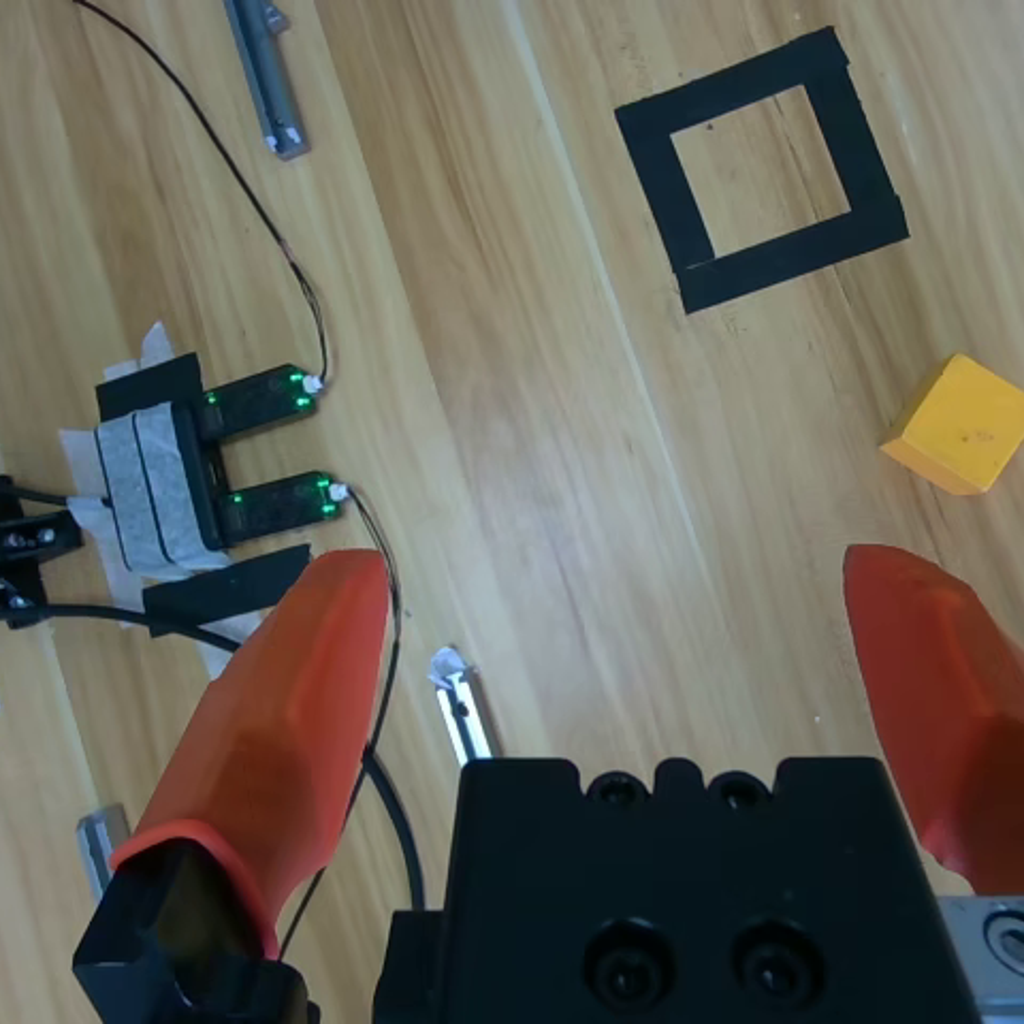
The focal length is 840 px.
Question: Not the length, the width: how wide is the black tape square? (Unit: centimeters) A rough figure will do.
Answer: 10 cm.

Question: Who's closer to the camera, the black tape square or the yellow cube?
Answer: The yellow cube.

